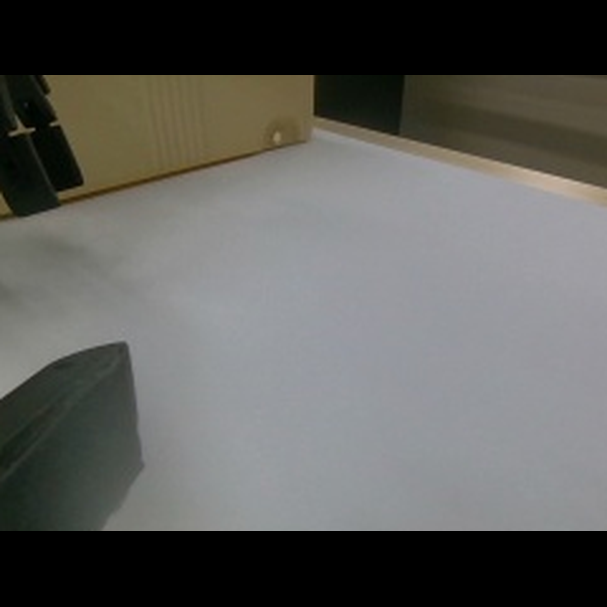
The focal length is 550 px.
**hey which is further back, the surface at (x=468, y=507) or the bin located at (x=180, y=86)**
bin located at (x=180, y=86)

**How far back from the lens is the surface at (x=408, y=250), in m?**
0.362

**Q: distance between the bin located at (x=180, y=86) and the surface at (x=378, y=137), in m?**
0.225

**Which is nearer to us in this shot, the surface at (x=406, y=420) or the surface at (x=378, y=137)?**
surface at (x=406, y=420)

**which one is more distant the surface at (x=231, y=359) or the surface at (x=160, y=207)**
surface at (x=160, y=207)

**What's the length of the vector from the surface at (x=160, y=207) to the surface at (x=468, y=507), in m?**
0.343

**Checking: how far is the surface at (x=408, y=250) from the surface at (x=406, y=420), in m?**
0.161

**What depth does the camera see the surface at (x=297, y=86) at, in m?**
0.558

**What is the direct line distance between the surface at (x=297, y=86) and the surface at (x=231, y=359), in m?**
0.376

